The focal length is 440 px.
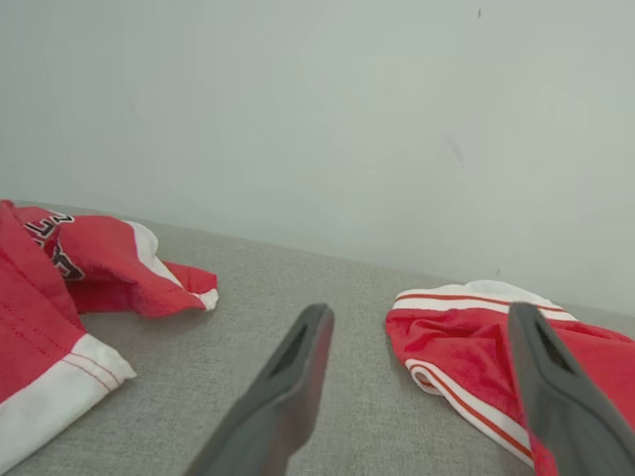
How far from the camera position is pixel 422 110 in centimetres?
58.6

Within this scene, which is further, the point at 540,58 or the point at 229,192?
the point at 229,192

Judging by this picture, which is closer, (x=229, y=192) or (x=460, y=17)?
(x=460, y=17)

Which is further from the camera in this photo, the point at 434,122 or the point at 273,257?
the point at 434,122

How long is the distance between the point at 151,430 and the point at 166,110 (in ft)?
1.66

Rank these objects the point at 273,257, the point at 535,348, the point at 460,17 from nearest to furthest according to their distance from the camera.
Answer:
1. the point at 535,348
2. the point at 273,257
3. the point at 460,17

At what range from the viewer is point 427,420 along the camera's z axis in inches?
8.87

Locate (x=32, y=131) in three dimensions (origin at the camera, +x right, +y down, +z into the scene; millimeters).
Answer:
(-369, -138, 667)

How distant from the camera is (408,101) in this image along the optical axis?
0.58 metres

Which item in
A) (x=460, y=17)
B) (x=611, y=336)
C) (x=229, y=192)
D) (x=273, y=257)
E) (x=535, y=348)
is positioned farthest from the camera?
(x=229, y=192)

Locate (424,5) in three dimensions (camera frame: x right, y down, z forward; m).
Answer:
(0.131, -0.282, 0.539)

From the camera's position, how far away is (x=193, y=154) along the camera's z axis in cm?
65.1

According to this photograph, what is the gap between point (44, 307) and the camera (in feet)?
0.70

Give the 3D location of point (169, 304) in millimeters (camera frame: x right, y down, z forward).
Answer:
(-77, 36, 251)

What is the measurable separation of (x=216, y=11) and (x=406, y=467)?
22.00 inches

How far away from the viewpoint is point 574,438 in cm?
6.0

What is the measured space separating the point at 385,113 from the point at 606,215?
0.37 m

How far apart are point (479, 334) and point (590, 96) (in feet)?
1.52

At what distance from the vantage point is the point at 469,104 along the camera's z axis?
0.57 metres

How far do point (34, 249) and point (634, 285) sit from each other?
2.564ft

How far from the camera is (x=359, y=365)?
26.1 centimetres

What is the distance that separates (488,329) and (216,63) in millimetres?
490

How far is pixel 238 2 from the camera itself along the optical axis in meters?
0.57
